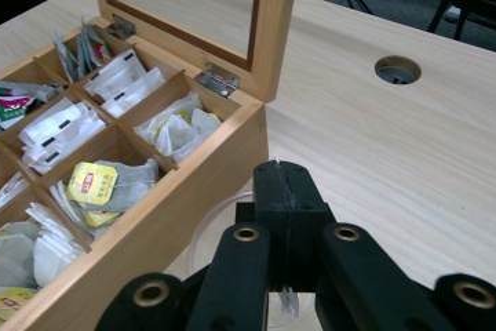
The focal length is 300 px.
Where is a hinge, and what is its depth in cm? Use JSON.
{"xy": [217, 79], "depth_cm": 24.3}
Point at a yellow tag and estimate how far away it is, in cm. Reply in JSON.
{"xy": [90, 186], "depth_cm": 21.1}
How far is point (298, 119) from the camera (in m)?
0.31
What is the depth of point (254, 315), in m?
0.05
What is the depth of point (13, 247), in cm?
19.8
